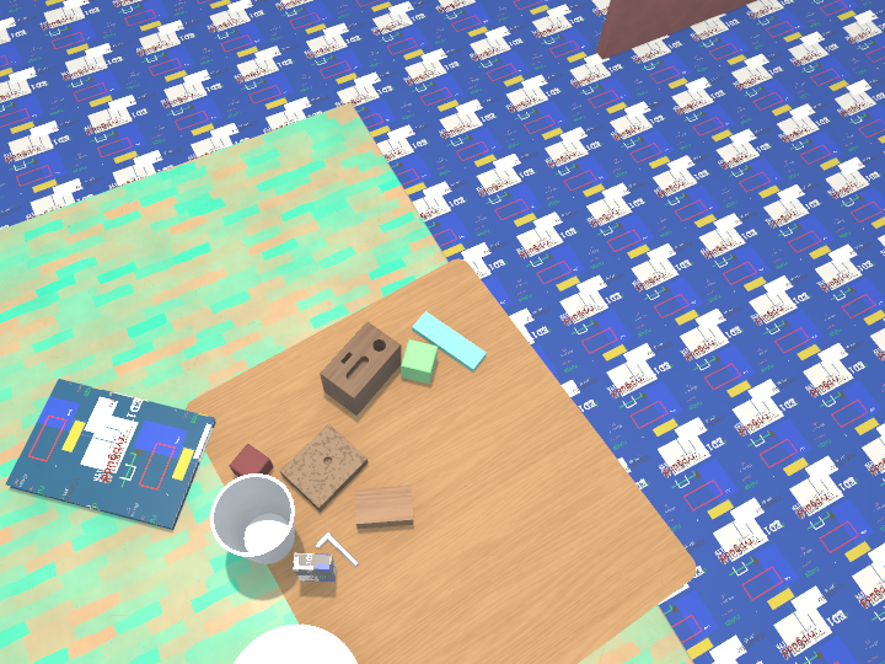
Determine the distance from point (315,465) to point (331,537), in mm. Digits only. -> 76
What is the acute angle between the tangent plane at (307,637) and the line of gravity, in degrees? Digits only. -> 45
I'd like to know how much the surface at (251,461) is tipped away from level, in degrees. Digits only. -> 0
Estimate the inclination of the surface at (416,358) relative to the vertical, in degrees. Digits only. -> 90
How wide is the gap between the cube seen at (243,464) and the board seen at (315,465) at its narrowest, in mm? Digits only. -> 13
